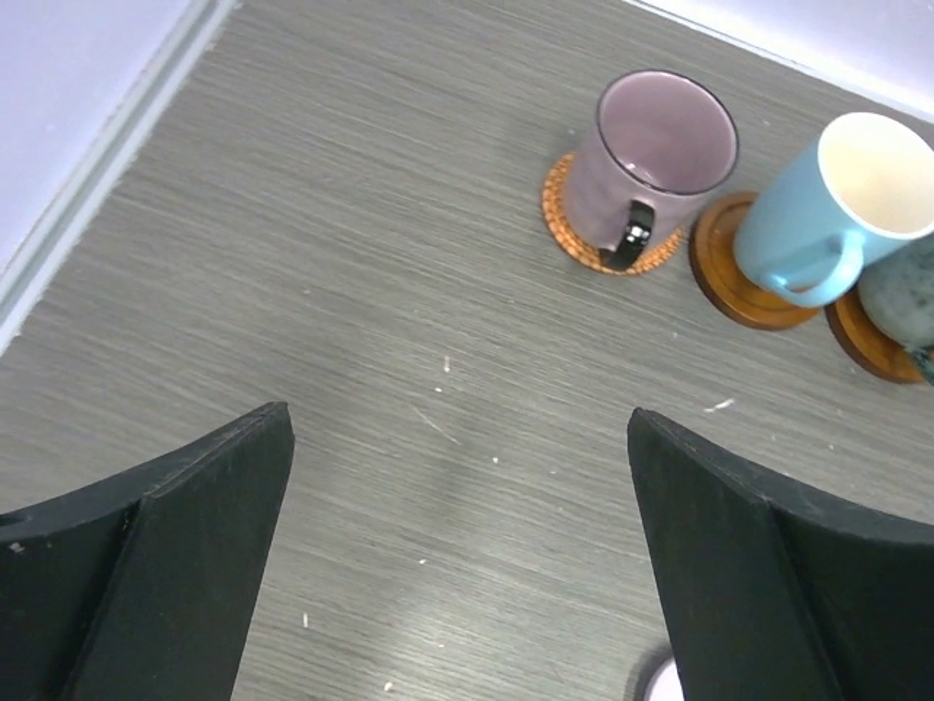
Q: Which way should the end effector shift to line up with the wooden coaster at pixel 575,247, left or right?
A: Right.
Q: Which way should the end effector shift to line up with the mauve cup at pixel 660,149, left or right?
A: Right.
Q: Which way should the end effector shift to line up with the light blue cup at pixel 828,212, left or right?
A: Right.
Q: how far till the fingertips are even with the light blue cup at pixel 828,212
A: 18 centimeters.
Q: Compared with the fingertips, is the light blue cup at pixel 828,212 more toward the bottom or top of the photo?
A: Top.
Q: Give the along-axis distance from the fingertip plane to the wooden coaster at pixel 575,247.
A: 23 centimeters.
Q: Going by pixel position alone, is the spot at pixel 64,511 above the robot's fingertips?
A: No.
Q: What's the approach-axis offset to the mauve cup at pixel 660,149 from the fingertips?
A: 28 centimeters.
